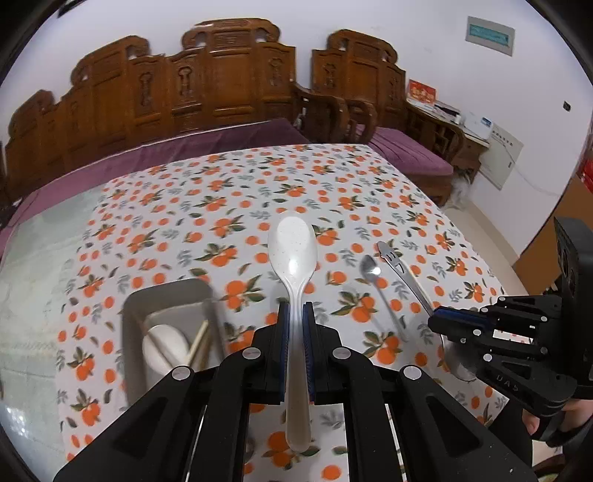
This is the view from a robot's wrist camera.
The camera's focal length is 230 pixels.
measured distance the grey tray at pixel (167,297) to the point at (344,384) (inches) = 10.1
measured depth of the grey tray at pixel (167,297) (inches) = 9.9
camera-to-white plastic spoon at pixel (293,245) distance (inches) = 5.3
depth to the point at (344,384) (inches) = 2.7
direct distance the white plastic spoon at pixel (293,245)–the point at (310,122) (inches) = 38.4
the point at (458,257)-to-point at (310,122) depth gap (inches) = 20.7
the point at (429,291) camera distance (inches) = 12.9
